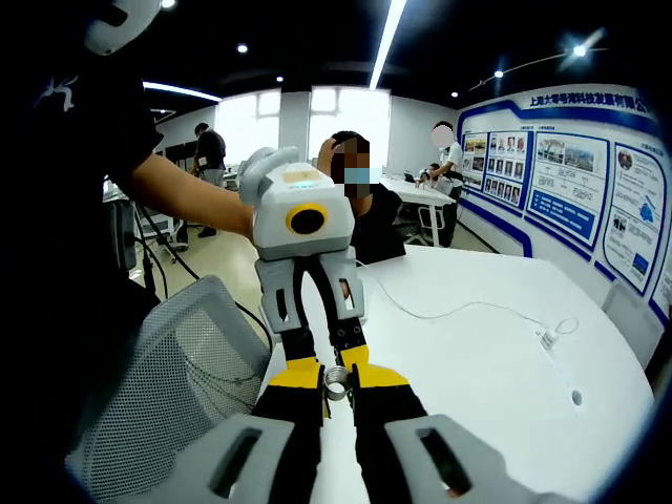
Input: What's the distance to the spot at pixel column 417, row 339 from the camera position? Measure in centimeters.
Output: ~37.9 cm.
Input: distance camera the spot at pixel column 303, row 123
Measure in centimeters.
Output: ~402.5 cm.
Input: the spot at pixel column 494, row 235 vs the spot at pixel column 442, row 292, which is further away
Output: The spot at pixel column 494, row 235.
